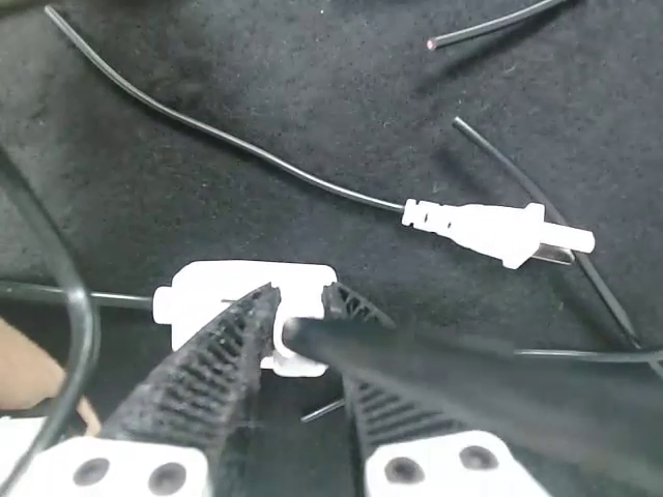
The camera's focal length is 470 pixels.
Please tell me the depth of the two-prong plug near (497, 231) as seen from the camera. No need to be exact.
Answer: Somewhere near 13 cm.
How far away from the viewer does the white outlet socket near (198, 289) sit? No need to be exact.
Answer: Estimated at 13 cm.
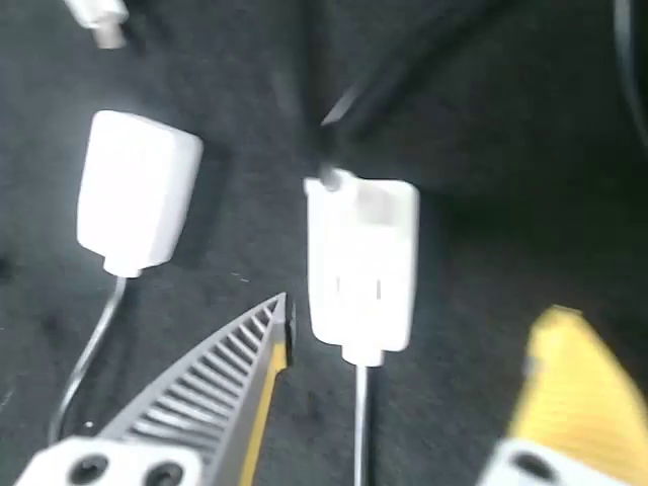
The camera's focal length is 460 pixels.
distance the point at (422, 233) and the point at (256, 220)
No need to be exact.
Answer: My estimate is 6 cm.
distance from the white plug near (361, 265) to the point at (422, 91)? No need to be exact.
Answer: Roughly 6 cm.
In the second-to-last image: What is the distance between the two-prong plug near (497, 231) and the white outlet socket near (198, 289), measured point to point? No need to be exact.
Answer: The distance is about 9 cm.
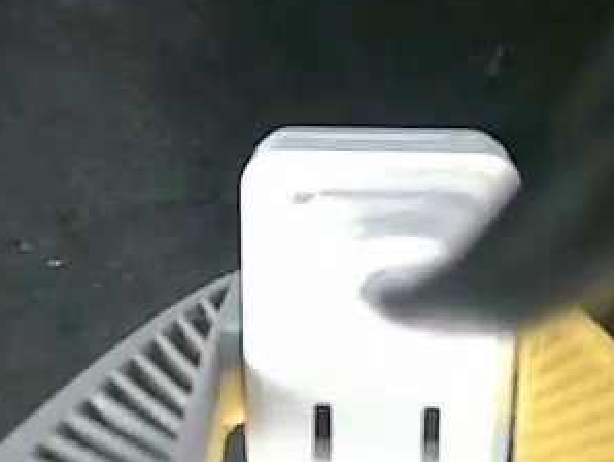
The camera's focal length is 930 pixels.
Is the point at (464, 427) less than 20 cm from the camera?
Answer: yes
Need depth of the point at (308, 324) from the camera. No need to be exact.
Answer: Roughly 11 cm.
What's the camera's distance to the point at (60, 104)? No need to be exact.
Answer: About 13 cm from the camera.
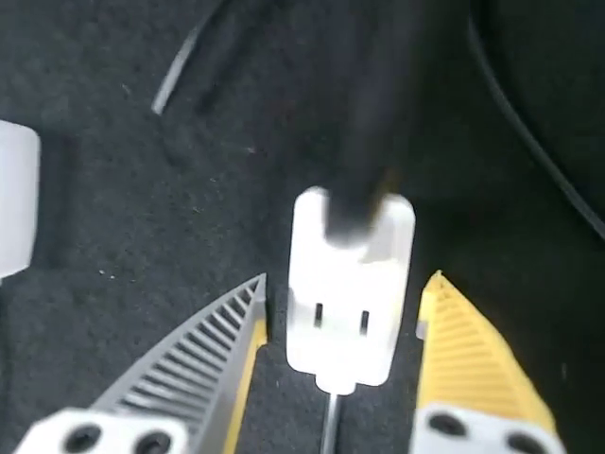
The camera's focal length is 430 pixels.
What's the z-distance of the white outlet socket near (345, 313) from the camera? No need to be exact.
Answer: Its depth is about 11 cm.
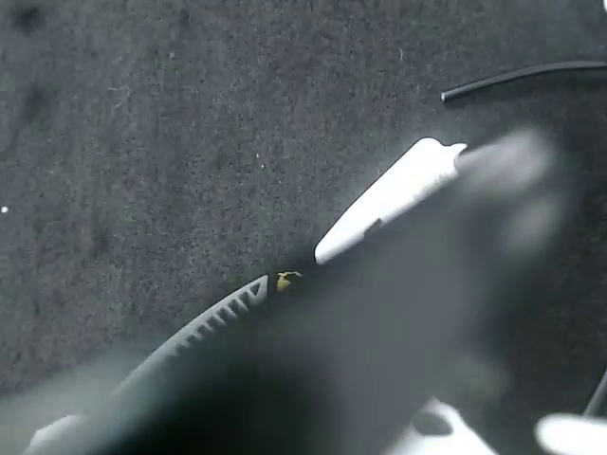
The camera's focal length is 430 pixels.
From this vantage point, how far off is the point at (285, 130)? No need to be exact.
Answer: The point at (285, 130) sits about 15 cm away.
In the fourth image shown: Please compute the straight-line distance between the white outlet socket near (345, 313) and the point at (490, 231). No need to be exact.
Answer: Approximately 5 cm.
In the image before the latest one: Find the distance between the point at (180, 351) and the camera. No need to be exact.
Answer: The depth is 9 cm.
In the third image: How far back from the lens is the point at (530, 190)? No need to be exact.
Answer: Close to 12 cm.
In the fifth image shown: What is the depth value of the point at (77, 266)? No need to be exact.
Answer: The camera is 15 cm from the point at (77, 266).
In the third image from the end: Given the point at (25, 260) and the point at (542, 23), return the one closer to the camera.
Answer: The point at (542, 23), by the look of it.
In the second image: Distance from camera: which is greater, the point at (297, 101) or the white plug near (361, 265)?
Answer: The point at (297, 101) is the more distant one.
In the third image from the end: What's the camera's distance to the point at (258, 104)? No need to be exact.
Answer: Roughly 12 cm.
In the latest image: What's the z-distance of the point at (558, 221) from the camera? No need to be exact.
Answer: Somewhere near 13 cm.
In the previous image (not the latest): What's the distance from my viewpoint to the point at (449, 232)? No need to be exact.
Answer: Close to 12 cm.
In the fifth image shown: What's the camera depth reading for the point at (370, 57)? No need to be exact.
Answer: Approximately 15 cm.
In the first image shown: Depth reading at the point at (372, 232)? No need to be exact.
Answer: 15 cm from the camera.
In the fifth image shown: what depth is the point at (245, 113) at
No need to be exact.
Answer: 15 cm.
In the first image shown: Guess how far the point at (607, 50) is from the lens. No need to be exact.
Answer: Depth: 14 cm.
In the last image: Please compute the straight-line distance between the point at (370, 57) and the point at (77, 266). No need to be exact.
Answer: About 13 cm, straight-line.
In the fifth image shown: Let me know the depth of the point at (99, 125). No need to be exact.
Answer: 16 cm from the camera.
